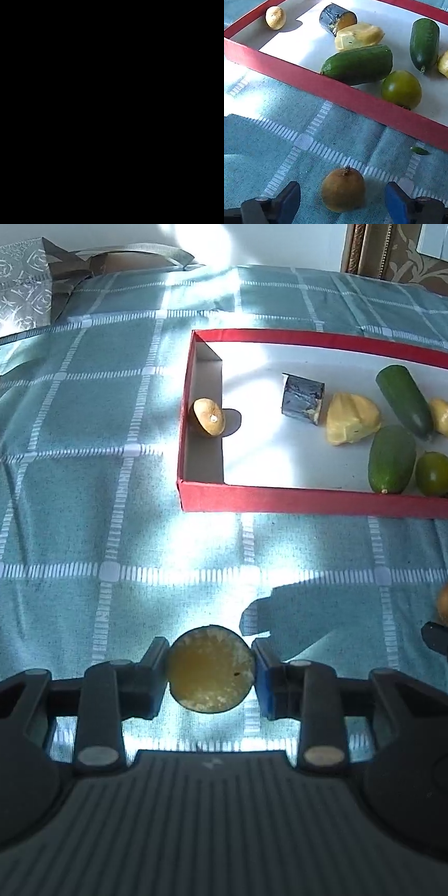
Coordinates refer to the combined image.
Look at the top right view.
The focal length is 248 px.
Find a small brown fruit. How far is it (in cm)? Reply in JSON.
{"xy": [343, 189], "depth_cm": 15.5}
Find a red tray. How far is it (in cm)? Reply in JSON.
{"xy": [313, 89], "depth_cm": 21.6}
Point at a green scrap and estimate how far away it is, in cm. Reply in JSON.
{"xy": [420, 151], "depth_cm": 19.7}
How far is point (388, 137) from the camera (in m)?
0.204
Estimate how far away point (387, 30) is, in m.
0.288
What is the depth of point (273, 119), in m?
0.211
